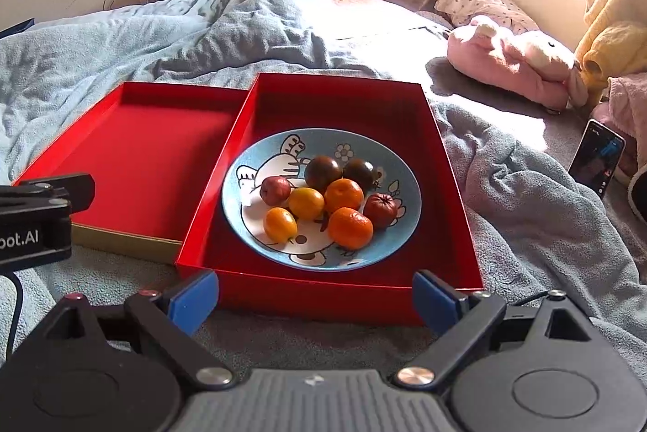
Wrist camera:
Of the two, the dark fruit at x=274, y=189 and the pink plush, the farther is the pink plush.
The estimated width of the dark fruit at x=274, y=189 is 3.2 cm.
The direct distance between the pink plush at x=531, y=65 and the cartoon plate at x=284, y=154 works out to 69.1 cm.
